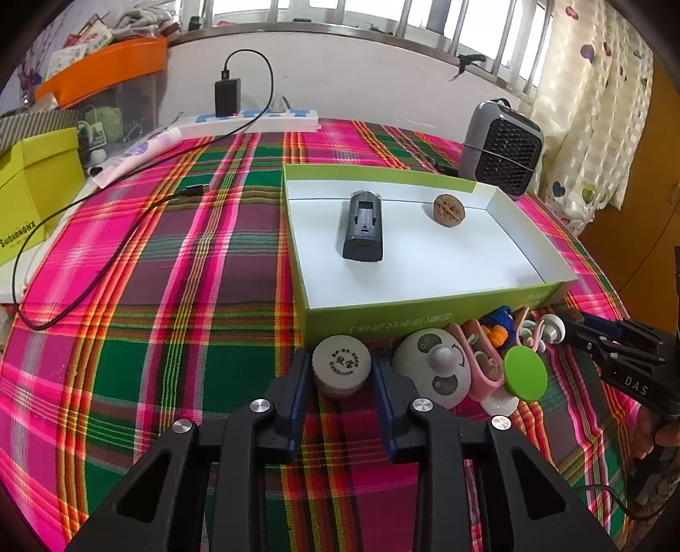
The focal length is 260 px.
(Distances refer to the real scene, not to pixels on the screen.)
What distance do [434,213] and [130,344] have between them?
26.2 centimetres

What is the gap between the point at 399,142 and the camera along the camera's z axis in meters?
0.404

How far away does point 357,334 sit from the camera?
0.127 m

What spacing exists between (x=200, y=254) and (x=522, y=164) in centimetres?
38.6

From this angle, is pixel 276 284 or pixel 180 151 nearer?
pixel 276 284

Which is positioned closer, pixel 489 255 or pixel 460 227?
pixel 489 255

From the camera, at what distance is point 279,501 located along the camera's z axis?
8.2cm

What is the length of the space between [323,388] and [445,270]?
0.431 ft

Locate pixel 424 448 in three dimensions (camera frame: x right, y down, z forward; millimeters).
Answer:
(25, 47, 64)

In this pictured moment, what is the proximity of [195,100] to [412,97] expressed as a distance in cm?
49.6

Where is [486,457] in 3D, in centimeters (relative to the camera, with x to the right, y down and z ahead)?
(4.4, 5.0, 5.7)

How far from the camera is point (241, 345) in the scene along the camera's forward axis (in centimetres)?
12.9

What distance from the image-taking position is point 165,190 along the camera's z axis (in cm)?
21.4

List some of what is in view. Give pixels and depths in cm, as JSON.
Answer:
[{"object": "plaid-covered counter", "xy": [170, 272], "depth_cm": 15.2}, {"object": "white power strip", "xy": [294, 123], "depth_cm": 34.6}, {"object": "black charger", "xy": [228, 96], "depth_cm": 30.3}, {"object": "white panda-faced dome", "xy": [432, 370], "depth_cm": 11.6}, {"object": "green-sided cardboard box", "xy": [429, 312], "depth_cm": 12.8}]

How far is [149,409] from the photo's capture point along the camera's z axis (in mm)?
96

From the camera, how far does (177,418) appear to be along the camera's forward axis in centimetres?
9.7

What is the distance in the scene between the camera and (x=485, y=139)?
24.9 cm

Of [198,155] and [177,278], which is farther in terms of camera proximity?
[198,155]
